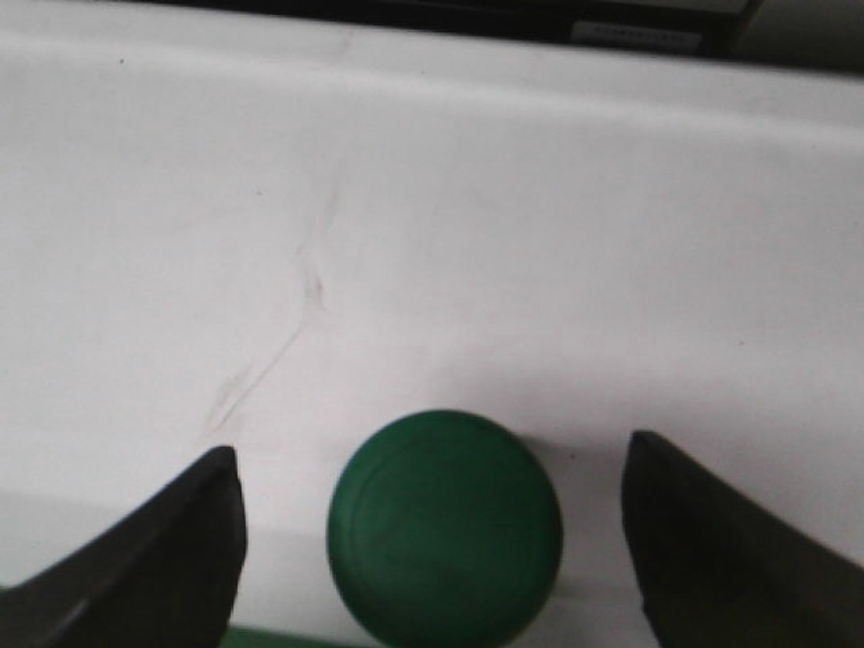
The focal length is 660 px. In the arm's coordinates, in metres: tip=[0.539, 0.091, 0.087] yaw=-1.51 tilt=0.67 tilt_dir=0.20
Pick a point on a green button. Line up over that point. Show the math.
Green button: at (446, 520)
Where the gripper would land: (441, 489)
Offset right in the image ≈ 0.003 m
Offset up in the image ≈ -0.005 m
Image right, in the arm's axes = (cos(yaw), sin(yaw)) = (cos(-1.51), sin(-1.51)) = (0.061, -0.998)
Image up, in the arm's axes = (-sin(yaw), cos(yaw)) = (0.998, 0.061)
Move = offset right × image right + offset up × image up = 0.003 × (0.061, -0.998) + (-0.005) × (0.998, 0.061) = (-0.005, -0.003) m
New position = tip + move = (0.539, 0.091) + (-0.005, -0.003) = (0.534, 0.088) m
Distance to move = √((-0.005)² + (-0.003)²) = 0.006 m
Lined up to begin with (within 0.02 m)? 0.006 < 0.02, so yes
